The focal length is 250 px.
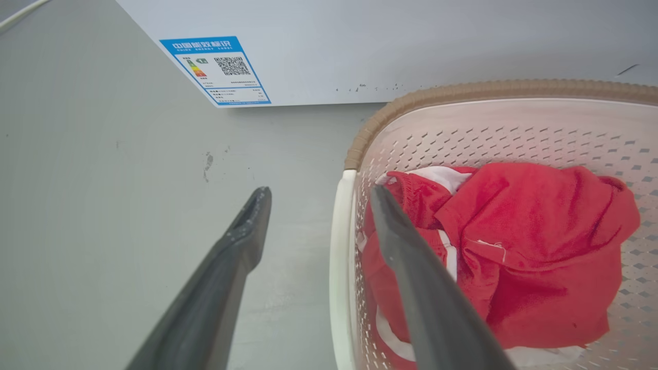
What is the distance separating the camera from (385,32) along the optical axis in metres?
0.21

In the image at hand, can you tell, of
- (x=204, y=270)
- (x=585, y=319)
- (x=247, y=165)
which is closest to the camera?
(x=204, y=270)

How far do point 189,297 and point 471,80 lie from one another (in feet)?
1.01

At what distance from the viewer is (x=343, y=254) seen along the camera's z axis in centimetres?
15.9

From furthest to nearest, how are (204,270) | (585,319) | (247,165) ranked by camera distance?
(247,165) → (585,319) → (204,270)

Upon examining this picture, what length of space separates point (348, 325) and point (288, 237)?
0.515 ft

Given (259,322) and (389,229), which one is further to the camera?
(259,322)

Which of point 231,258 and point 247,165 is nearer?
point 231,258

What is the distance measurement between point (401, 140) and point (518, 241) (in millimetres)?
148

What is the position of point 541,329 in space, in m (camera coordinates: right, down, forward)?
(0.191, 0.139, 0.216)

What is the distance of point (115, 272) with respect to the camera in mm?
306

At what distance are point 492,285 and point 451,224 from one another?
66 mm

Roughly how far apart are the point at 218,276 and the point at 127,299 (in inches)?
13.30

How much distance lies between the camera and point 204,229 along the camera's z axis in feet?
1.00

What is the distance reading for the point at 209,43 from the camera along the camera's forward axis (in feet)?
0.72

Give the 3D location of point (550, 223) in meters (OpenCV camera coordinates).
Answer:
(0.207, 0.044, 0.227)

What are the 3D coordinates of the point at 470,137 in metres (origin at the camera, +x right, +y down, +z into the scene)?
(0.130, -0.035, 0.230)

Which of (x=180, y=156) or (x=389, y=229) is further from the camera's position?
(x=180, y=156)

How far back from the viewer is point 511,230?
0.775ft

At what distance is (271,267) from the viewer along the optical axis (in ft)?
0.94

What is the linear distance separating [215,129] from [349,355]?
30.9 cm

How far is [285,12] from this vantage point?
0.20 meters

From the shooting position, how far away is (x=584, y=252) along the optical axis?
0.707 ft
